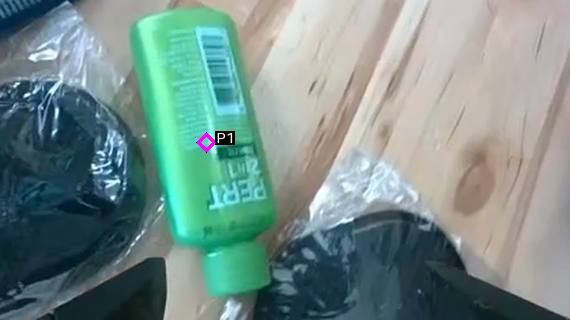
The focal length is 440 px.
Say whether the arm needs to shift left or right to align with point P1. Hmm, left.
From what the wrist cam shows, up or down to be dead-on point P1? Move up in the image.
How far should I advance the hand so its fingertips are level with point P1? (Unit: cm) 4.5 cm ahead.
